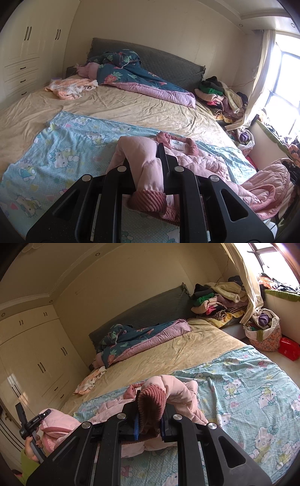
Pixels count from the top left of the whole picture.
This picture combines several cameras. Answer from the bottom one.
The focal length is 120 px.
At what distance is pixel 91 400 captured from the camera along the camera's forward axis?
86.3cm

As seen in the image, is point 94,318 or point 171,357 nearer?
point 171,357

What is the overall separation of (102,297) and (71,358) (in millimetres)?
1649

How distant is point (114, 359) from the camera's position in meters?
1.457

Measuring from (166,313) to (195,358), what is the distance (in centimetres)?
140.8

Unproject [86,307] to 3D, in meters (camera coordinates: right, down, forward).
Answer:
(-1.425, -1.324, 2.096)

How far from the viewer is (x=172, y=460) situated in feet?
0.837

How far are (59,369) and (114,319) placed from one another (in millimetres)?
1651

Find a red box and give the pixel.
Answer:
(289, 348)

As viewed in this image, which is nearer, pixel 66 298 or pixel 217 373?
pixel 217 373

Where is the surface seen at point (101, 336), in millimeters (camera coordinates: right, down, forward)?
(-972, -592, 2150)

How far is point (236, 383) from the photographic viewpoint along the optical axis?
374 millimetres

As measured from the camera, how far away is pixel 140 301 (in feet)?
6.526

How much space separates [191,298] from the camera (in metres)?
1.652

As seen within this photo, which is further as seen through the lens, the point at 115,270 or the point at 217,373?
the point at 115,270

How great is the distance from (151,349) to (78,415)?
1.026 m

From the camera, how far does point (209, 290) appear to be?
1260 mm

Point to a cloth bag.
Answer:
(264, 332)

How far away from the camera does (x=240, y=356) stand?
0.476 metres
